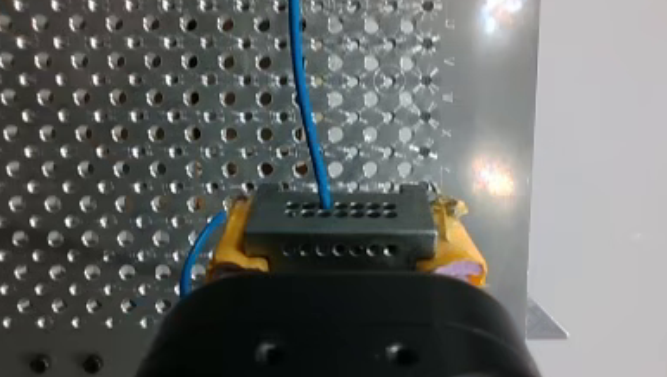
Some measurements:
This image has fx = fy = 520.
Prompt: how far away is the black connector near (336, 225) from the camera in this shot
Use metres.
Response: 0.116

Prompt: how far is it the black connector near (336, 225) to pixel (127, 270)
Use metres.
Response: 0.226

Prompt: What is the true 3D distance from pixel (228, 137) to pixel (310, 184), in metres?
Response: 0.054

Prompt: Quick one: depth of pixel (139, 118), in metres?
Response: 0.294

Prompt: Between pixel (222, 211) and pixel (54, 115), how far is it, in metres?
Response: 0.107

